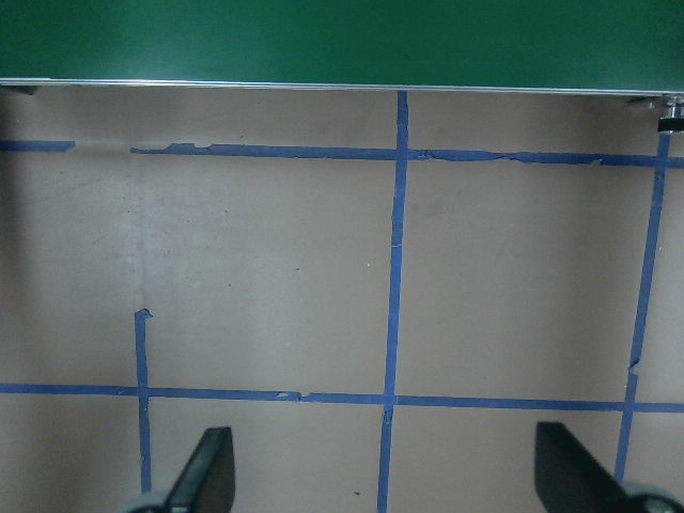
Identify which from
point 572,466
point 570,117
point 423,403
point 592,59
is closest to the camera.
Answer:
point 572,466

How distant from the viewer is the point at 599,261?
47.1 centimetres

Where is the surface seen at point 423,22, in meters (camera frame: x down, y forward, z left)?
(-0.177, 0.375, -0.059)

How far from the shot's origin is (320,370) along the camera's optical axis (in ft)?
1.611

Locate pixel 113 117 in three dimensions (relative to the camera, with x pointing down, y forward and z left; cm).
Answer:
(-12.7, 45.4, 21.4)

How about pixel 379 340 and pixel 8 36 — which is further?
pixel 379 340

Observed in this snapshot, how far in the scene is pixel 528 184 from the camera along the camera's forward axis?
46.0cm

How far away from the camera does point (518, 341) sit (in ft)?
1.588

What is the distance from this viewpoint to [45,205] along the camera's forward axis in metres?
0.468

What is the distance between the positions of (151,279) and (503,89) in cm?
35.9

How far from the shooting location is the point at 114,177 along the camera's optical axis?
0.463 m

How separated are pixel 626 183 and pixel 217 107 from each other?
385 mm

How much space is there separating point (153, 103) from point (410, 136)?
0.238 metres

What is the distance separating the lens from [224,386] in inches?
19.49

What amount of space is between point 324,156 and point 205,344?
217mm

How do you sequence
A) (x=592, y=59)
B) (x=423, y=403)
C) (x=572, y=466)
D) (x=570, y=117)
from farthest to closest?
(x=423, y=403), (x=570, y=117), (x=592, y=59), (x=572, y=466)

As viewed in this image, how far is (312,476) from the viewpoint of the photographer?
51.0 centimetres

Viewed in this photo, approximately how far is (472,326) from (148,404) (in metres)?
0.334

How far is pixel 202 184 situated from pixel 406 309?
228mm

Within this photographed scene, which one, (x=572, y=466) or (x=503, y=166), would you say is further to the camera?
(x=503, y=166)

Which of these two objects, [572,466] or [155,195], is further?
[155,195]

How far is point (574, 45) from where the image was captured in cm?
37.6

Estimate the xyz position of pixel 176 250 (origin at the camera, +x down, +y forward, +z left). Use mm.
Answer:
(-5, 473, 162)
